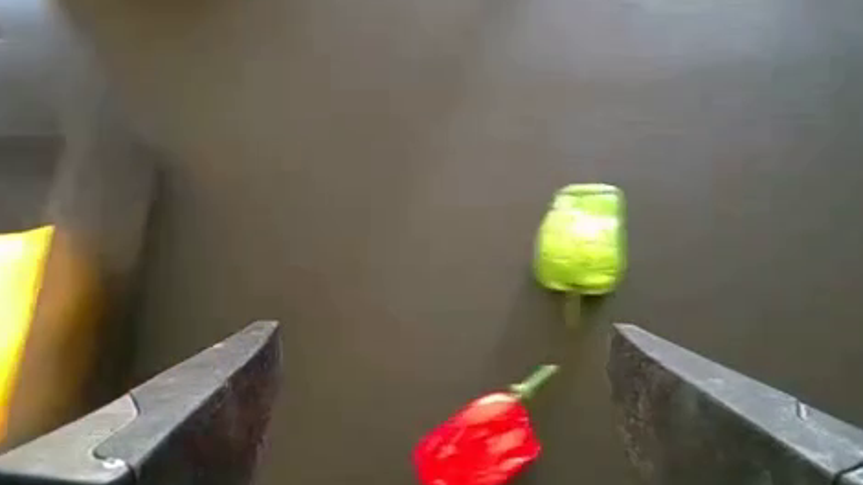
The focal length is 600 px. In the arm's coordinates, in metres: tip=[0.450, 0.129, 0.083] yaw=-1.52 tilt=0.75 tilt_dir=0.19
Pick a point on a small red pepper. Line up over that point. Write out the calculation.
Small red pepper: at (481, 447)
Spot straight below the gripper: (463, 406)
Error right in the picture ≈ 0.004 m
Error up in the picture ≈ -0.012 m
Picture right, in the arm's axes = (cos(yaw), sin(yaw)) = (cos(-1.52), sin(-1.52)) = (0.051, -0.999)
Picture up, in the arm's axes = (-sin(yaw), cos(yaw)) = (0.999, 0.051)
Move = error right · picture right + error up · picture up = 0.004 · (0.051, -0.999) + (-0.012) · (0.999, 0.051) = (-0.012, -0.005) m
Goal = tip + move = (0.450, 0.129) + (-0.012, -0.005) = (0.438, 0.124) m
Length of the move = √((-0.012)² + (-0.005)²) = 0.013 m
Lined up already (within 0.02 m)? 0.013 < 0.02, so yes
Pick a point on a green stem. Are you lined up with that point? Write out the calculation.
Green stem: at (546, 372)
Spot straight below the gripper: (463, 406)
Error right in the picture ≈ 0.027 m
Error up in the picture ≈ 0.011 m
Picture right, in the arm's axes = (cos(yaw), sin(yaw)) = (cos(-1.52), sin(-1.52)) = (0.051, -0.999)
Picture up, in the arm's axes = (-sin(yaw), cos(yaw)) = (0.999, 0.051)
Move = error right · picture right + error up · picture up = 0.027 · (0.051, -0.999) + 0.011 · (0.999, 0.051) = (0.012, -0.026) m
Goal = tip + move = (0.450, 0.129) + (0.012, -0.026) = (0.462, 0.103) m
Length of the move = √(0.012² + (-0.026)²) = 0.029 m
Lined up (within 0.02 m)? 0.029 ≥ 0.02, so no
